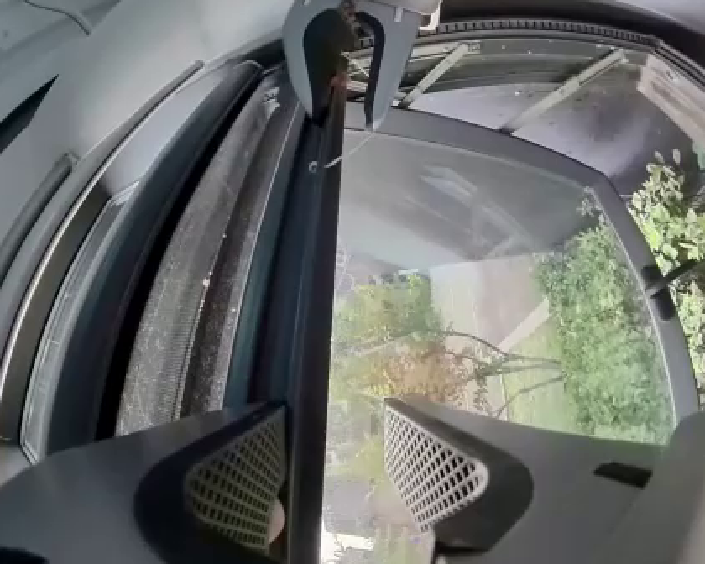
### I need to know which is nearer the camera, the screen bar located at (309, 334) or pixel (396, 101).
screen bar located at (309, 334)

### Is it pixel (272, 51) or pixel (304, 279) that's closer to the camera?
pixel (304, 279)

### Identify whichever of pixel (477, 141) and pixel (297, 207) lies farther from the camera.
pixel (477, 141)

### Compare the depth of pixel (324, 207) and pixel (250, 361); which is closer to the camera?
pixel (250, 361)

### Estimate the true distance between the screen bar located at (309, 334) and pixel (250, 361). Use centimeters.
2.8

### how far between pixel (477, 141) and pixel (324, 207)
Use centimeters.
46.7

